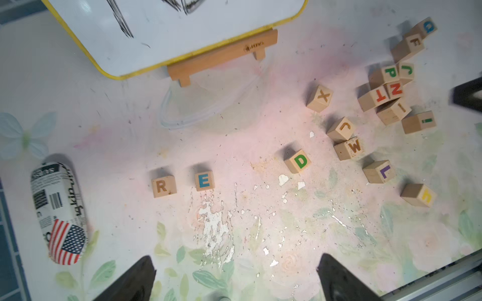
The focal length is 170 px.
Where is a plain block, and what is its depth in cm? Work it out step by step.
Pixel: (340, 132)
Edges: (334, 124), (349, 138)
Span in the image = √((349 − 334)² + (138 − 124)²) = 21 px
Real span ≈ 3.5 cm
Distance = focal length × real span / span in the image = 170 × 3.5 / 21 = 28.3 cm
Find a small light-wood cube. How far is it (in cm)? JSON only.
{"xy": [417, 193], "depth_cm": 29.4}
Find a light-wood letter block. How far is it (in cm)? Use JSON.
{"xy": [163, 185], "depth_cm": 28.2}
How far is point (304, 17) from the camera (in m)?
0.344
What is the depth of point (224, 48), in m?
0.276
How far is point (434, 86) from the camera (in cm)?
34.2
